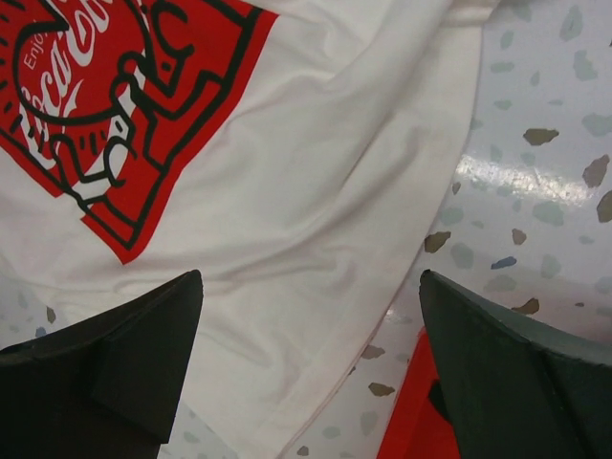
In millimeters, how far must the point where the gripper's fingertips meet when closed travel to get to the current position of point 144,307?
65

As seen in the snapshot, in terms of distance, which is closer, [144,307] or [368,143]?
[144,307]

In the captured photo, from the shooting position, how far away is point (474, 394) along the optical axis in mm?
99

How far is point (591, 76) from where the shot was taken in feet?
0.742

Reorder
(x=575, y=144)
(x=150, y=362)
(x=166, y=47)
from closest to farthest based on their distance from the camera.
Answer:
(x=150, y=362)
(x=575, y=144)
(x=166, y=47)

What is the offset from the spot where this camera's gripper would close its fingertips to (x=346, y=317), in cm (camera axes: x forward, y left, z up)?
(13.5, -2.6, -4.4)

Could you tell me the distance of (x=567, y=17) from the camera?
226 millimetres

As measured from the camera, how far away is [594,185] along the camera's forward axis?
0.233 metres

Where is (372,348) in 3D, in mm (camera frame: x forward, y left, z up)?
(282, -44, -85)

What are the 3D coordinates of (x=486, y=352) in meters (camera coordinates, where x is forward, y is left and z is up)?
(0.092, -0.043, -0.029)

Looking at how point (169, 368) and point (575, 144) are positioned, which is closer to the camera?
point (169, 368)

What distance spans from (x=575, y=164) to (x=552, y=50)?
0.238 feet

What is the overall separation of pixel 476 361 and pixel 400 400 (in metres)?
0.117

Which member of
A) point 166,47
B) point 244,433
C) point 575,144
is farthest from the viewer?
point 244,433

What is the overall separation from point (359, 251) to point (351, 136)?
0.274 feet

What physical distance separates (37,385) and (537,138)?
0.273 meters

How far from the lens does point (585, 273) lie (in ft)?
0.786

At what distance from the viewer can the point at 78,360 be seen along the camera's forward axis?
7.1 cm

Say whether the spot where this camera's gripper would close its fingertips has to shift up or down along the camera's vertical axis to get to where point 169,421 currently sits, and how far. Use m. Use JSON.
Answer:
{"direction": "down", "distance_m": 0.040}

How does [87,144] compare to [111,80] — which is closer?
[111,80]

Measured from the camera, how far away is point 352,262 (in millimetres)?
279

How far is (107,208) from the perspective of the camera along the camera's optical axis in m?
0.328

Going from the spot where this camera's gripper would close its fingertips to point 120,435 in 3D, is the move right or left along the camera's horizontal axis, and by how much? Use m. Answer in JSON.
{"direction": "left", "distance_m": 0.044}

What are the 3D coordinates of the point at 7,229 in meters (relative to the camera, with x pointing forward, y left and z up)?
(0.365, 0.301, 0.006)

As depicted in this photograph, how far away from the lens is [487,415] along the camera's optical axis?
0.092 m

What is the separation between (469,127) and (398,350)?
0.164 meters

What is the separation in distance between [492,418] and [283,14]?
0.281 meters
